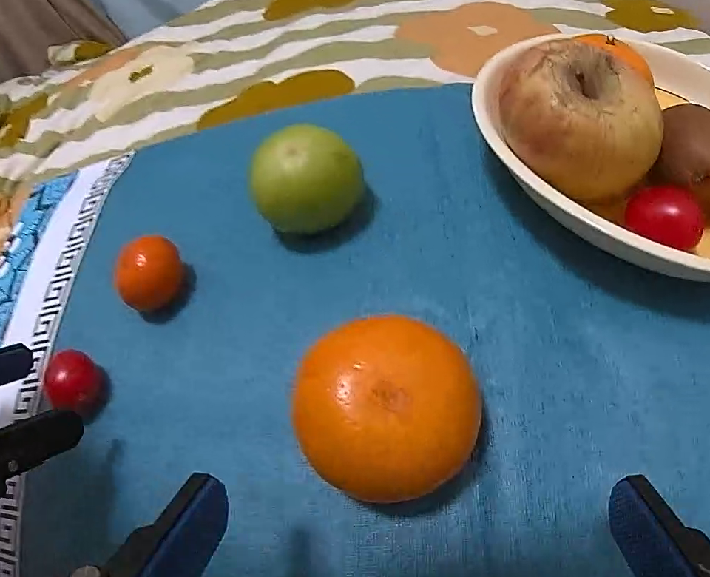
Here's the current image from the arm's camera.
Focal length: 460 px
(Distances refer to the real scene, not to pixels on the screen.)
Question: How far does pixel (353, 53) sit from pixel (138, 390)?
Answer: 66 cm or so.

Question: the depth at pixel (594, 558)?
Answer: Depth: 11 cm.

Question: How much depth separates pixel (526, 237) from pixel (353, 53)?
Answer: The gap is 49 cm.

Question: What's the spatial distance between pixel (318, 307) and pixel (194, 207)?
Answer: 12 cm or so.

